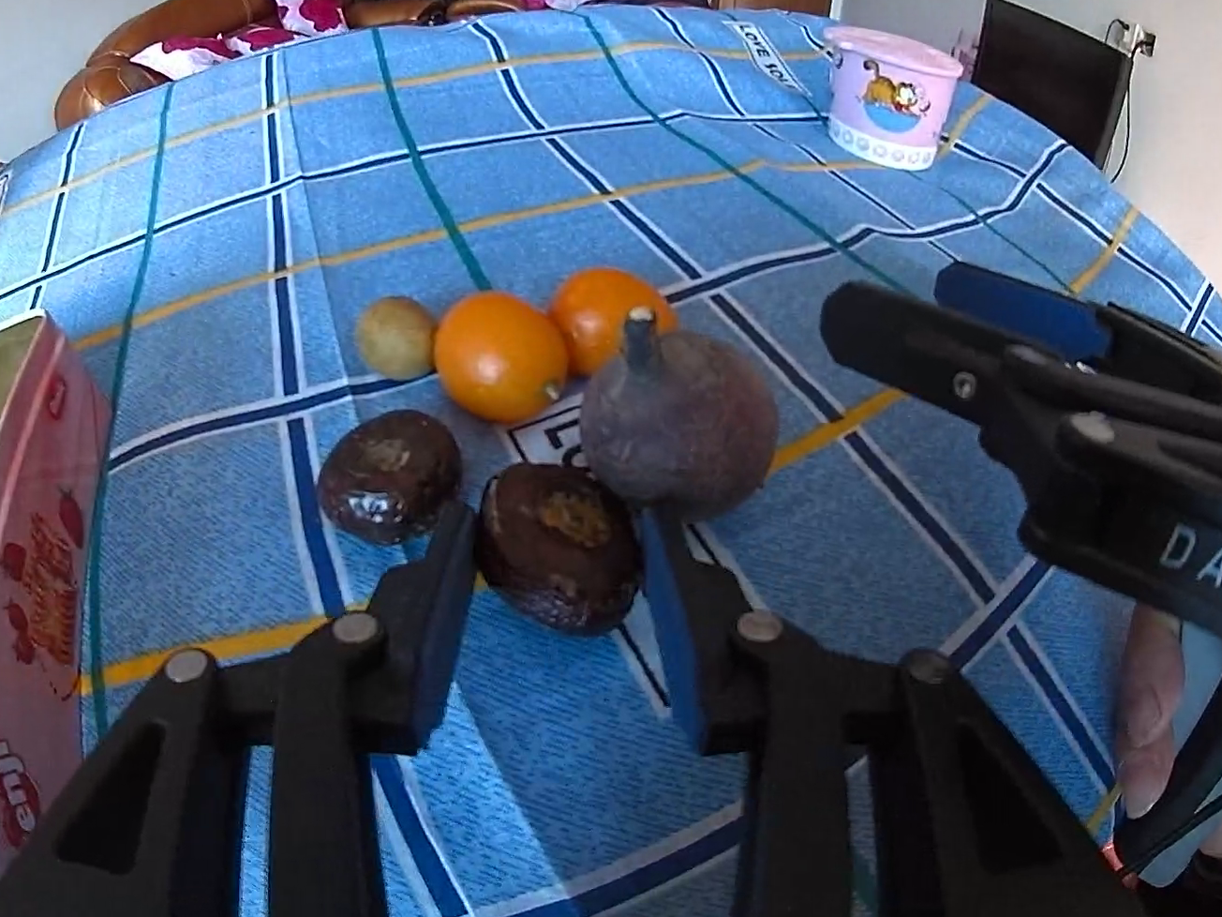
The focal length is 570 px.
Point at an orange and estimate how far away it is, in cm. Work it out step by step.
Pixel: (499, 356)
Endpoints: (450, 309), (546, 405)
Size in the image = √((546 − 450)² + (405 − 309)²) = 136 px
Actual size ≈ 3.9 cm
Distance = focal length × actual size ÷ size in the image = 570 × 3.9 ÷ 136 = 16.3 cm
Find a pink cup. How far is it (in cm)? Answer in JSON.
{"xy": [894, 85], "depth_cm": 29.1}
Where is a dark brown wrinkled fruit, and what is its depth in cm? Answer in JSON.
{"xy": [556, 543], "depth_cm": 11.0}
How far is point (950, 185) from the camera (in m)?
0.317
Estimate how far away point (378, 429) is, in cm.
14.0
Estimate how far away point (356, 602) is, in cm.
12.6
